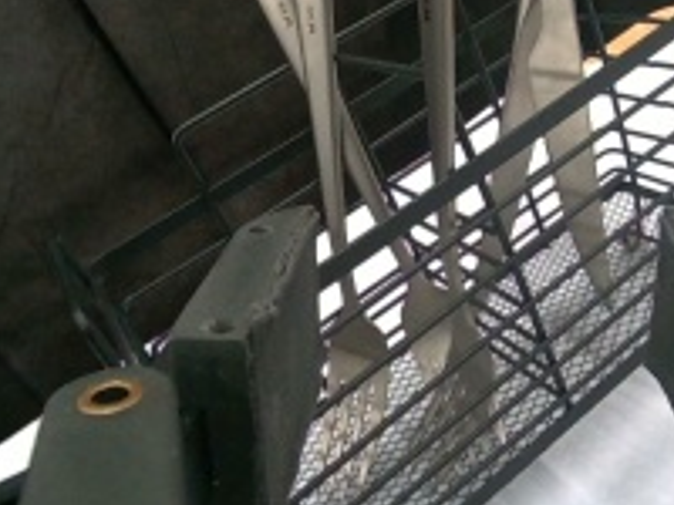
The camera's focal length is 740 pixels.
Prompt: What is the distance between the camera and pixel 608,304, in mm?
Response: 263 mm

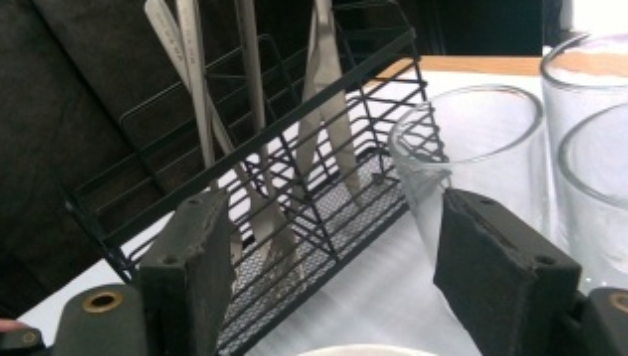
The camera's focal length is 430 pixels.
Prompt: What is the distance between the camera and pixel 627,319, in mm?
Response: 63 mm

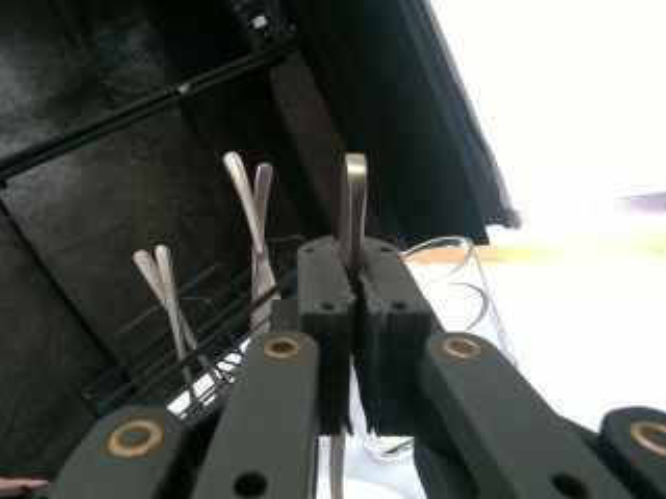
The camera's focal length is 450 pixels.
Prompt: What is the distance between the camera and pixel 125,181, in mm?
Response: 1160 mm

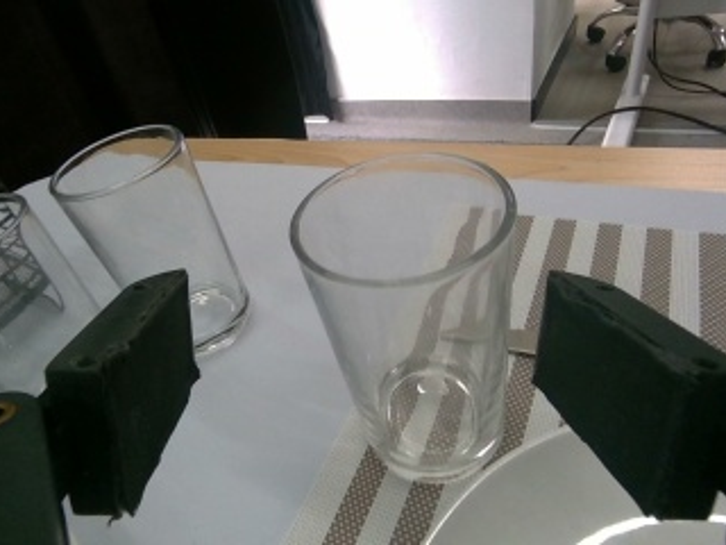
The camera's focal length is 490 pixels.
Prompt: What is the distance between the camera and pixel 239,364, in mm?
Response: 253 mm

